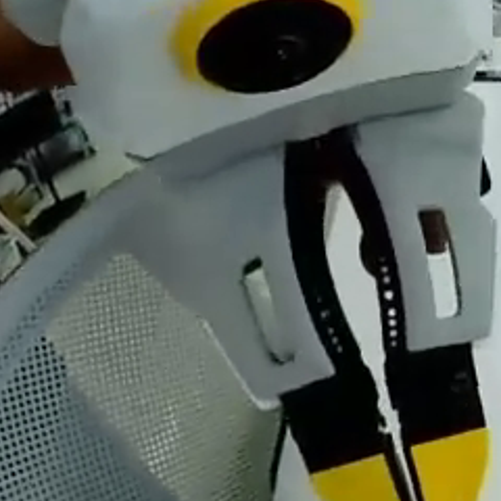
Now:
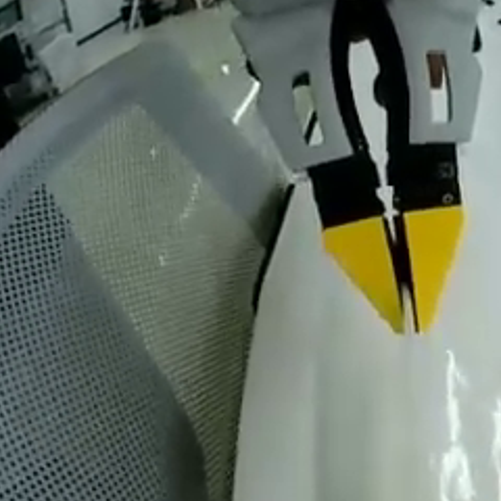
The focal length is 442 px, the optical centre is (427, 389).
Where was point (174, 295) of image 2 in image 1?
[174, 491]
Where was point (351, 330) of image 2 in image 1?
out of view
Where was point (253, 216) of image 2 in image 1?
hidden
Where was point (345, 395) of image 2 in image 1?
out of view
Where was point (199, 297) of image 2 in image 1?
[202, 489]
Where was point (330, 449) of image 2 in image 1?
out of view
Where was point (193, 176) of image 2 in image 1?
[187, 338]
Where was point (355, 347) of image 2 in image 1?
out of view
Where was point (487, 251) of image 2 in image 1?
out of view
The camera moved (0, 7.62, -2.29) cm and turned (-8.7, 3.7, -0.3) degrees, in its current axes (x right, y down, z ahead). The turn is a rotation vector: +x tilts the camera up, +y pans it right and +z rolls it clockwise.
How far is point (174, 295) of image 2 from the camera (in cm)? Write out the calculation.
In image 1: (174, 491)
Lens distortion: too large to triangulate
Estimated depth ≈ 21.8 cm
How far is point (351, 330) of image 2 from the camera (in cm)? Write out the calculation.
In image 1: out of view, so can't triangulate
Estimated depth ≈ 24.5 cm
